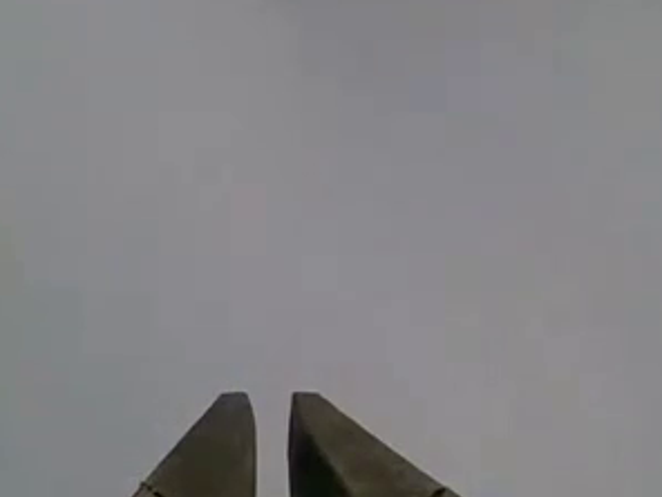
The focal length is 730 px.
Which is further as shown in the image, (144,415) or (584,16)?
(584,16)

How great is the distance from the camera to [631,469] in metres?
0.218

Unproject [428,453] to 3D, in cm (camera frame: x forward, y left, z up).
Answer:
(22.1, -2.8, -6.2)

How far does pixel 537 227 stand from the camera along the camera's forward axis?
0.251m

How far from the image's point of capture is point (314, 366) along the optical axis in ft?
0.762

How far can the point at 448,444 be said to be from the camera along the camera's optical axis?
0.222 m

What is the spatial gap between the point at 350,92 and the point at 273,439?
0.202m

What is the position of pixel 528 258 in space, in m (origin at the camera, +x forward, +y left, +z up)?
(0.246, -0.062, -0.004)

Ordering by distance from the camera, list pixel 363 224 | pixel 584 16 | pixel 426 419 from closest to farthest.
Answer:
pixel 426 419 → pixel 363 224 → pixel 584 16

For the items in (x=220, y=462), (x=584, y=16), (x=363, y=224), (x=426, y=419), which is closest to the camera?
(x=220, y=462)

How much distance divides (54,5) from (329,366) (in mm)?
196

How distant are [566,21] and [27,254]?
0.214 meters

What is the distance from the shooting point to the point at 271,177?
0.859ft

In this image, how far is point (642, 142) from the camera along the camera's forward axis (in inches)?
10.37

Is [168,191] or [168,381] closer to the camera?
[168,381]

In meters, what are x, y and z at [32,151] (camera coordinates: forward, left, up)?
(0.270, 0.116, 0.039)

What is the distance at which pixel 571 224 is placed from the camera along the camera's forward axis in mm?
251

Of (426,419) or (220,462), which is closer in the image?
(220,462)

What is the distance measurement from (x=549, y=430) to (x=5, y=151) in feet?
0.715

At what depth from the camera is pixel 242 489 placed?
0.236 feet

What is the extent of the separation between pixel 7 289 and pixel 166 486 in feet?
0.664

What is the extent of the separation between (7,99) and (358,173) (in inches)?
5.73

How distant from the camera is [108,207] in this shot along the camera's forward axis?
0.259 meters
